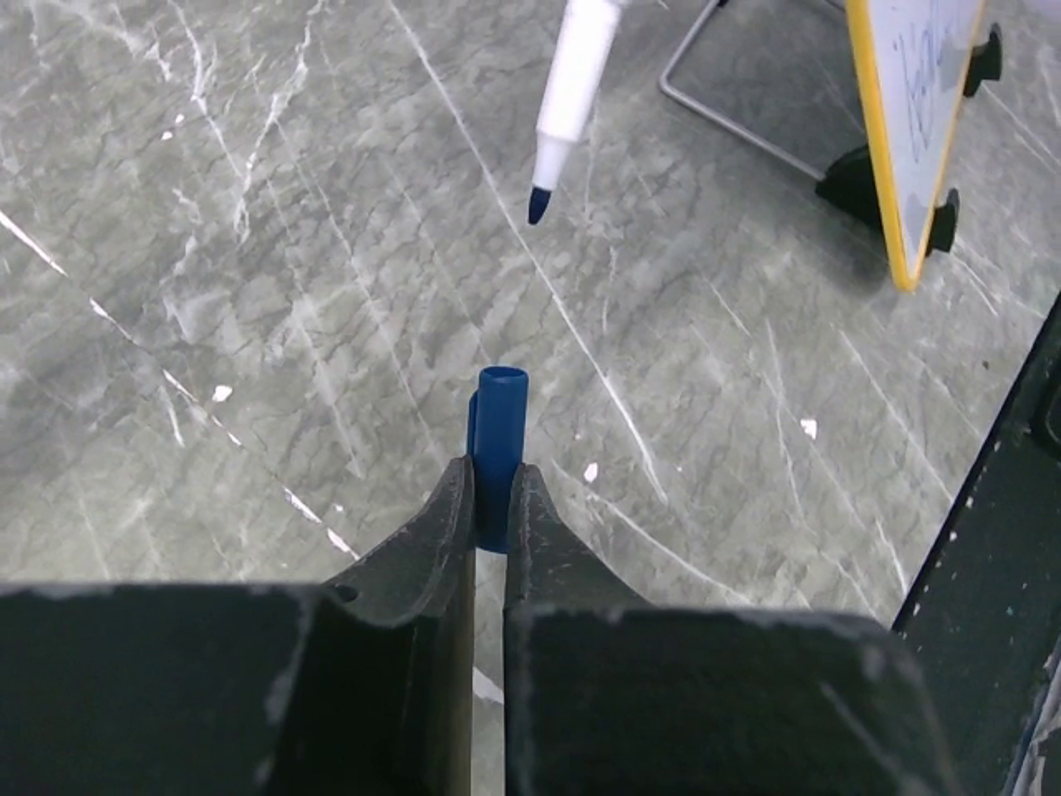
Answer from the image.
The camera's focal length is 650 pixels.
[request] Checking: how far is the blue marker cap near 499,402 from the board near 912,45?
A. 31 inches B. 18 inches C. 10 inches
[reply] C
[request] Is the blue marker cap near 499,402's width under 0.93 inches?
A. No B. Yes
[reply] B
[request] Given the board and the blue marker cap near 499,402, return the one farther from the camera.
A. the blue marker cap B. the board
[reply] B
